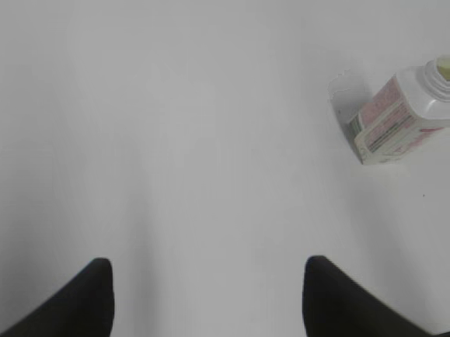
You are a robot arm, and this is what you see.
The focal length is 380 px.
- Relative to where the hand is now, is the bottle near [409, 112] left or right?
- right
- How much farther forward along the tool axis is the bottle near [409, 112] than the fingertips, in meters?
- approximately 0.212 m
